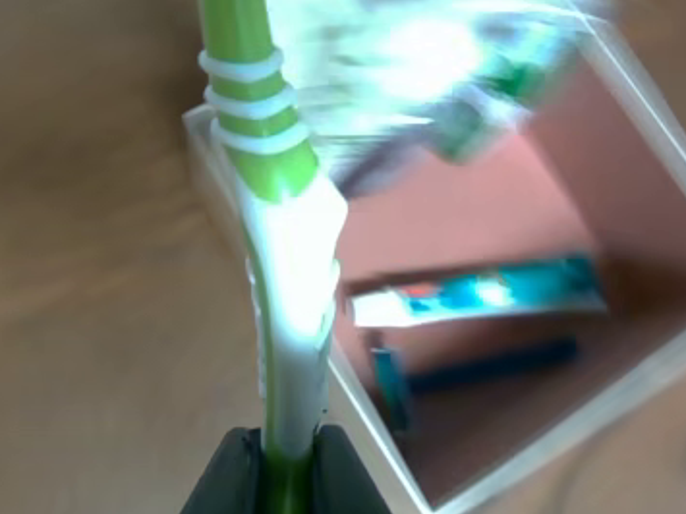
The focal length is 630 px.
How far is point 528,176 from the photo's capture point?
38.6cm

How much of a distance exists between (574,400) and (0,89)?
0.337 meters

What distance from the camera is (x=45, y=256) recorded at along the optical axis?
321mm

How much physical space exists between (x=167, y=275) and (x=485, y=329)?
179 mm

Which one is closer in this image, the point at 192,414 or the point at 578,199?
the point at 192,414

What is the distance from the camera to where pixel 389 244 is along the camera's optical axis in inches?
14.20

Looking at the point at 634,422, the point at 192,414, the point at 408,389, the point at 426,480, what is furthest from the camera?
the point at 634,422

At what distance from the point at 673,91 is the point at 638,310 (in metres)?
0.150

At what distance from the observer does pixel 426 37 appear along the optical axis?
0.241 m

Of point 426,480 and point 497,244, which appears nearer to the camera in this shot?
point 426,480

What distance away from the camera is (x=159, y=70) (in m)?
0.356

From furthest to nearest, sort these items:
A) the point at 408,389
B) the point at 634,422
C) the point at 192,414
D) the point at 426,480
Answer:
1. the point at 634,422
2. the point at 408,389
3. the point at 192,414
4. the point at 426,480

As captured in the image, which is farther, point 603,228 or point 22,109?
point 603,228

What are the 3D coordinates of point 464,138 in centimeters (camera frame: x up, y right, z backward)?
(6.4, 6.3, -34.1)

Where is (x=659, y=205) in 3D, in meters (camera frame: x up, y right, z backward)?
(0.026, 0.155, -0.328)

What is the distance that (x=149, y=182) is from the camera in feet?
1.119

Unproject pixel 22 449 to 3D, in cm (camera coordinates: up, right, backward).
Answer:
(-9.7, -16.1, -30.0)

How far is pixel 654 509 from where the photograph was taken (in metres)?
0.360

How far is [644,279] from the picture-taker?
36.5 centimetres

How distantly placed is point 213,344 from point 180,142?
117mm

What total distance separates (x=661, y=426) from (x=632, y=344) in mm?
77

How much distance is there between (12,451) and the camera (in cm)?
29.9

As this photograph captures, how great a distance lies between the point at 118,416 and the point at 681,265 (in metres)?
0.296
